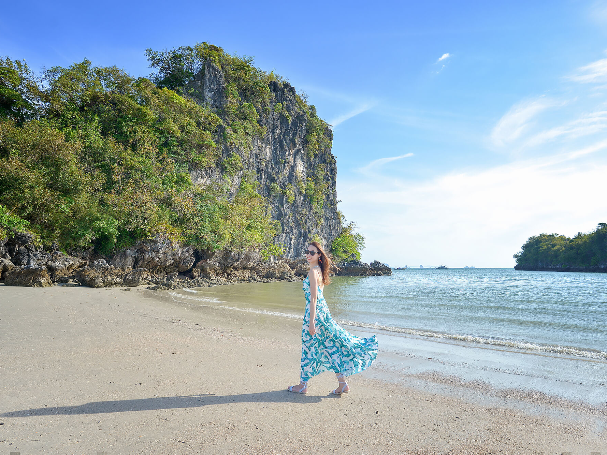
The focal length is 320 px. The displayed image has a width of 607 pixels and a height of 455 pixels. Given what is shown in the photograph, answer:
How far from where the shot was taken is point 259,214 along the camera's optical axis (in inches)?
1320

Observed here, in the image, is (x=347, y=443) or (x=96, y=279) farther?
(x=96, y=279)

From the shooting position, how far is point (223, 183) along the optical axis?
30.6 m

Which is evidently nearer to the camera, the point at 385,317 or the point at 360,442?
the point at 360,442

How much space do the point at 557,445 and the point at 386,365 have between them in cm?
268

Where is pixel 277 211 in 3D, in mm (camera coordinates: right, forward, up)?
(-3370, 41647, 2034)

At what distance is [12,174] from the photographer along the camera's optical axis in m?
16.0

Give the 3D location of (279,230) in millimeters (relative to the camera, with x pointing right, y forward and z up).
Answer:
(-3057, 40450, -411)

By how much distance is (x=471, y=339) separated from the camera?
7.82 metres

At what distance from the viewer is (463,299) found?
59.6ft

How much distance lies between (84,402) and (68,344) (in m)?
2.82

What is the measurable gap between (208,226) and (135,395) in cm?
2122

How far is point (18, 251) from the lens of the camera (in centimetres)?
1547

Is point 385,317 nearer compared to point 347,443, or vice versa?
point 347,443

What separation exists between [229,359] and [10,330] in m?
4.45

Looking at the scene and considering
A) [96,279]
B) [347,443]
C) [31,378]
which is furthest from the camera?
[96,279]

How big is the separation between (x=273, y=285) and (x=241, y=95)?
22018mm

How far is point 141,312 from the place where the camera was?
9565mm

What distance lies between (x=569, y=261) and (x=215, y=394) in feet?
310

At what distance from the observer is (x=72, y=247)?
18.8 m

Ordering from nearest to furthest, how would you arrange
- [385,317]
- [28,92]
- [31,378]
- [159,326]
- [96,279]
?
[31,378]
[159,326]
[385,317]
[96,279]
[28,92]

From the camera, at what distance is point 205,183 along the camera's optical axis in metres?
28.9

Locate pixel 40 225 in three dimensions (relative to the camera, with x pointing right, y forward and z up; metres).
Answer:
(-13.89, 17.16, 0.10)
